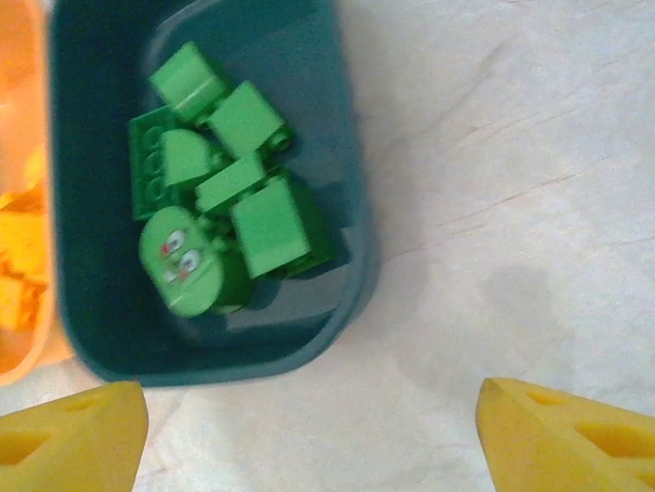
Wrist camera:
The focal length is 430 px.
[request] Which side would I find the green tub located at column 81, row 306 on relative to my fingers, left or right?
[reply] left
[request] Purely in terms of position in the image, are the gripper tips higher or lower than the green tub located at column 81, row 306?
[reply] lower
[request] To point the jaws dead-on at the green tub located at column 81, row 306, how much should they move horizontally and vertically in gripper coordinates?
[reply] 4.5 inches left, 2.1 inches down
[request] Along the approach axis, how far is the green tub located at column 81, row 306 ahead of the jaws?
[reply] 4.4 inches
